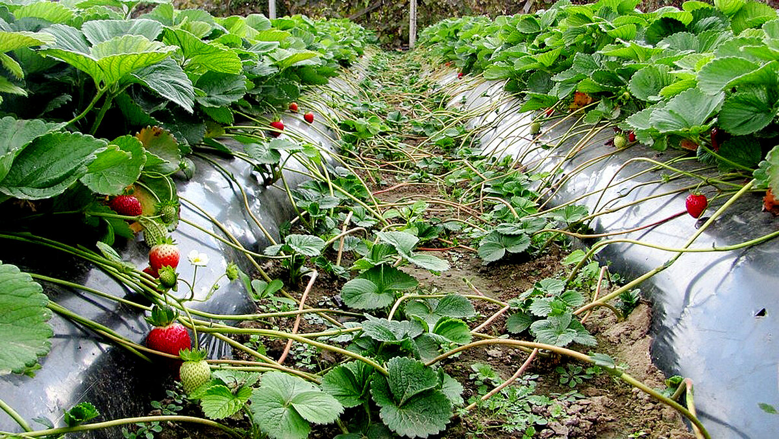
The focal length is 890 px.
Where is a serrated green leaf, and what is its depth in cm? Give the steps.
Pixel: (120, 29)
Endpoints: (81, 30), (161, 27)
Size in pixels = √((161 − 81)² + (30 − 27)²) = 80 px
True size ≈ 8.5 cm
Depth = focal length × true size / size in pixels = 890 × 8.5 / 80 = 94.6 cm
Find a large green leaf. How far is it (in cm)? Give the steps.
Pixel: (105, 54)
Endpoints: (43, 50), (167, 56)
Size in pixels = √((167 − 43)² + (56 − 50)²) = 124 px
True size ≈ 11.5 cm
Depth = focal length × true size / size in pixels = 890 × 11.5 / 124 = 82.5 cm
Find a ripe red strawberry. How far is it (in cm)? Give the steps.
Pixel: (167, 332)
Endpoints: (152, 309), (178, 351)
Size in pixels = √((178 − 152)² + (351 − 309)²) = 49 px
True size ≈ 4.5 cm
Depth = focal length × true size / size in pixels = 890 × 4.5 / 49 = 81.7 cm
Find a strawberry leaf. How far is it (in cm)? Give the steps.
Pixel: (115, 166)
Endpoints: (91, 189), (140, 143)
Size in pixels = √((140 − 91)² + (189 − 143)²) = 67 px
True size ≈ 6.1 cm
Depth = focal length × true size / size in pixels = 890 × 6.1 / 67 = 81.0 cm
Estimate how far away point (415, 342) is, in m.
0.891
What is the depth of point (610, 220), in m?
1.171
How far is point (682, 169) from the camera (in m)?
1.122
